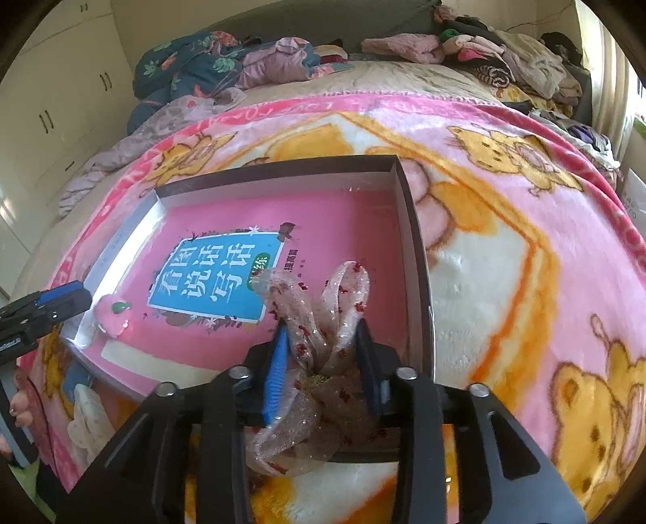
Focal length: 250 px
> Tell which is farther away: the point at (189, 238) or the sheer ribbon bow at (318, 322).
The farther one is the point at (189, 238).
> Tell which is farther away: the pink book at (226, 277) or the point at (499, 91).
The farther one is the point at (499, 91).
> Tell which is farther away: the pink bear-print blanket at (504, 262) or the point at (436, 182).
The farther one is the point at (436, 182).
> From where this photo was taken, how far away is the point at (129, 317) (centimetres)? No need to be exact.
I'd estimate 18 cm.
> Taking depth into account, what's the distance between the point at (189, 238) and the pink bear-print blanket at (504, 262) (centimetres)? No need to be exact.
About 30 cm, straight-line.
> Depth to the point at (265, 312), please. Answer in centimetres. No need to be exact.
It's 16 cm away.
